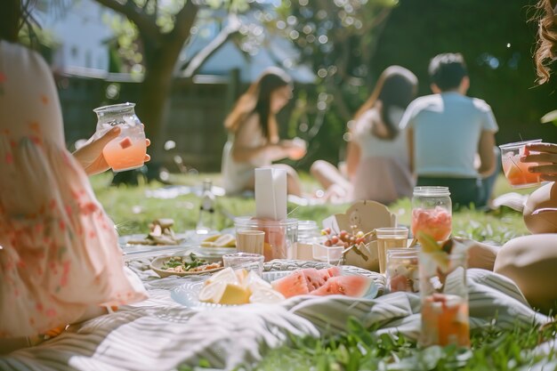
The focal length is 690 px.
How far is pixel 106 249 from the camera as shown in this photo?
87.3 inches

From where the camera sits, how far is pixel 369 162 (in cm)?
655

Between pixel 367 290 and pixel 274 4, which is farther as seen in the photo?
pixel 274 4

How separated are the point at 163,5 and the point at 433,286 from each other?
12.3m

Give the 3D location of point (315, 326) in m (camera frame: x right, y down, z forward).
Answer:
(0.12, 0.45, 2.22)

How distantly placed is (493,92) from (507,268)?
10743mm

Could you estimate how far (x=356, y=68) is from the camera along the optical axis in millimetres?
13648

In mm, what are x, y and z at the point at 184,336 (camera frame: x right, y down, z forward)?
(-288, 463, 2125)

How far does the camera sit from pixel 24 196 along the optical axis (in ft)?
6.96

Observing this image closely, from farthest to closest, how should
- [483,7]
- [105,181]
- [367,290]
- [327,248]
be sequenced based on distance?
[483,7] → [105,181] → [327,248] → [367,290]

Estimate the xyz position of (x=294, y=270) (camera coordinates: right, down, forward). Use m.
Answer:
(0.07, 0.36, 2.92)

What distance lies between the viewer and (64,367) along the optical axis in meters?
2.07

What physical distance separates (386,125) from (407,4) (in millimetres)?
7142

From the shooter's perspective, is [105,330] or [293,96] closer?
[105,330]

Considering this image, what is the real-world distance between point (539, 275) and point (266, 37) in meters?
11.1

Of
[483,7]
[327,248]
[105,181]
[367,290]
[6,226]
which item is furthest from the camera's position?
[483,7]

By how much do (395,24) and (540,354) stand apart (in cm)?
1177

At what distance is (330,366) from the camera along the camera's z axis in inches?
74.8

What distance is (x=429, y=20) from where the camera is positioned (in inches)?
509

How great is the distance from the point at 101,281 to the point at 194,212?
13.8ft

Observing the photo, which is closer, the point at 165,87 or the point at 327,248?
the point at 327,248

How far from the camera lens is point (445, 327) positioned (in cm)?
197

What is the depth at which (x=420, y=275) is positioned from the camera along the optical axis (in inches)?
79.3
